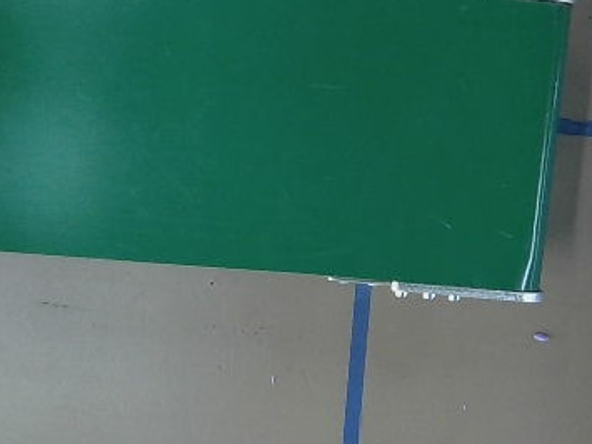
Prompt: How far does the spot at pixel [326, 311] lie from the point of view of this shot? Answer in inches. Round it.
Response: The estimated depth of the spot at pixel [326, 311] from the camera is 19 inches.

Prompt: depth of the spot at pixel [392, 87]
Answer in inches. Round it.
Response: As far as I can tell, the spot at pixel [392, 87] is 15 inches from the camera.

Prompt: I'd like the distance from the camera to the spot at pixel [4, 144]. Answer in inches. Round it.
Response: The camera's distance to the spot at pixel [4, 144] comes out to 16 inches.

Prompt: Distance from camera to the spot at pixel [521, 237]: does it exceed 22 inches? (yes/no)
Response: No

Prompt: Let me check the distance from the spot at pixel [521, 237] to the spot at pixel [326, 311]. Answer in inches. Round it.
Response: The distance of the spot at pixel [521, 237] from the spot at pixel [326, 311] is about 5 inches.

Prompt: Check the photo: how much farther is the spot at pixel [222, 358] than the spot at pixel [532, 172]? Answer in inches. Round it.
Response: Measured from the camera, the spot at pixel [222, 358] sits behind the spot at pixel [532, 172] by 4 inches.

